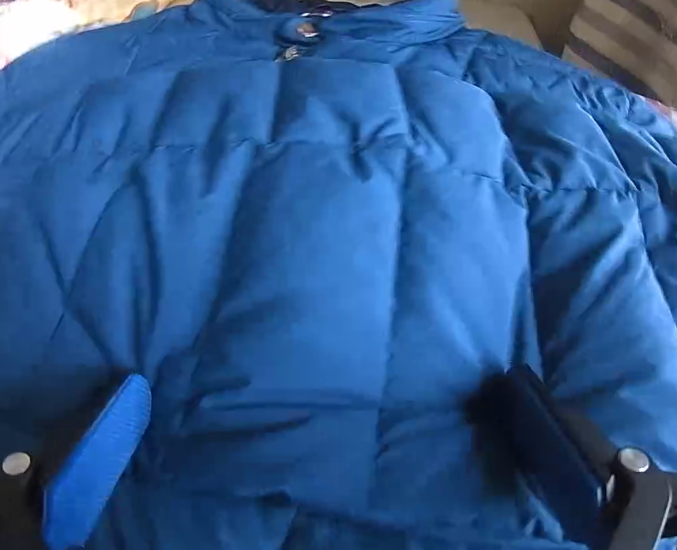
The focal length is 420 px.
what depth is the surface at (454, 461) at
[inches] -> 4.0 inches.
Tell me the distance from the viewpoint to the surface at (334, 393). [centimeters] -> 11.0 centimeters.
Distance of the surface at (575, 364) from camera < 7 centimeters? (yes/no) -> No.
